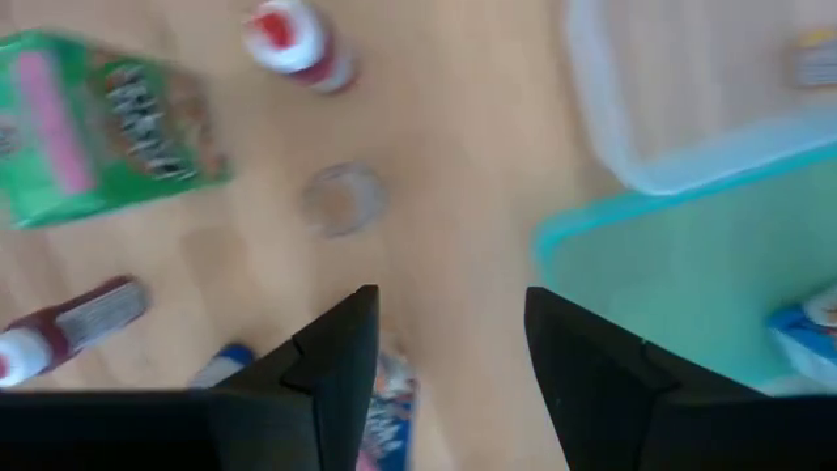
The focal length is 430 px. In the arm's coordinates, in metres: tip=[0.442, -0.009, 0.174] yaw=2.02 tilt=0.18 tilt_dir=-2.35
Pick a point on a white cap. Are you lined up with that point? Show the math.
White cap: at (24, 347)
Spot straight below the gripper: (448, 208)
Offset right in the picture ≈ -0.226 m
Offset up in the picture ≈ -0.066 m
Picture right, in the arm's axes = (cos(yaw), sin(yaw)) = (cos(2.02), sin(2.02)) = (-0.434, 0.901)
Picture up, in the arm's axes = (-sin(yaw), cos(yaw)) = (-0.901, -0.434)
Move = offset right × picture right + offset up × picture up = -0.226 × (-0.434, 0.901) + (-0.066) × (-0.901, -0.434) = (0.158, -0.175) m
Target = tip + move = (0.442, -0.009) + (0.158, -0.175) = (0.600, -0.184) m
Distance to move = √(0.158² + (-0.175)²) = 0.236 m
Lined up (within 0.02 m)? 0.236 ≥ 0.02, so no
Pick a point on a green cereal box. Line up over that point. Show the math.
Green cereal box: at (109, 145)
Spot straight below the gripper: (448, 208)
Offset right in the picture ≈ -0.152 m
Offset up in the picture ≈ 0.040 m
Picture right, in the arm's axes = (cos(yaw), sin(yaw)) = (cos(2.02), sin(2.02)) = (-0.434, 0.901)
Picture up, in the arm's axes = (-sin(yaw), cos(yaw)) = (-0.901, -0.434)
Move = offset right × picture right + offset up × picture up = -0.152 × (-0.434, 0.901) + 0.040 × (-0.901, -0.434) = (0.030, -0.154) m
Target = tip + move = (0.442, -0.009) + (0.030, -0.154) = (0.472, -0.163) m
Distance to move = √(0.030² + (-0.154)²) = 0.157 m
Lined up already (within 0.02 m)? 0.157 ≥ 0.02, so no
